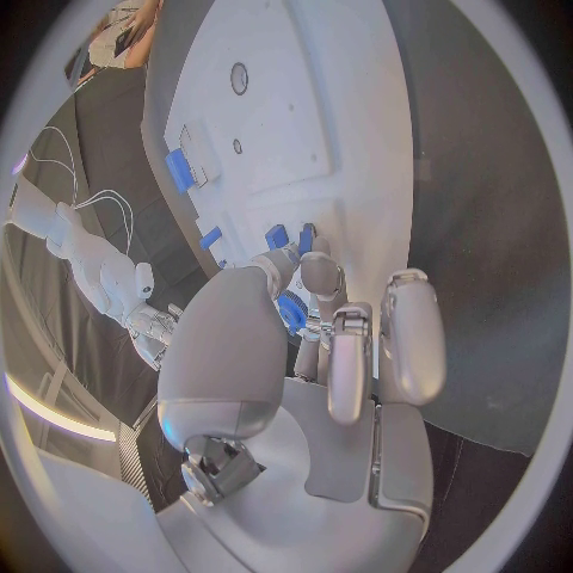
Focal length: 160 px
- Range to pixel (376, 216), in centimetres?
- 10 cm or so.
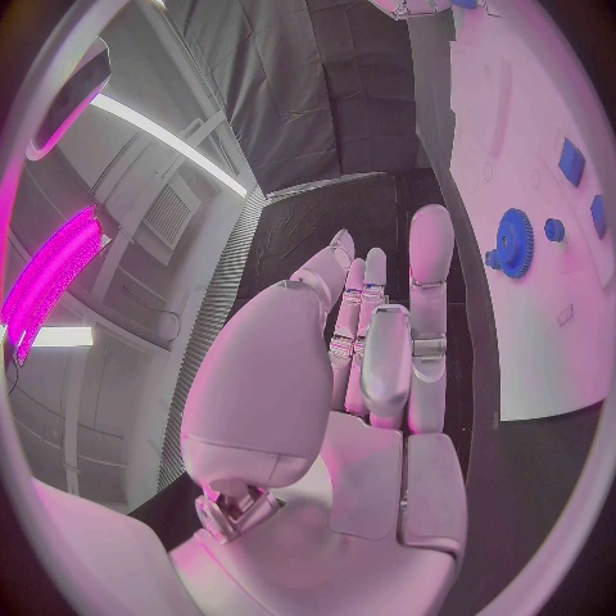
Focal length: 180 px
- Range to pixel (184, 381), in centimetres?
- 116 cm or so.
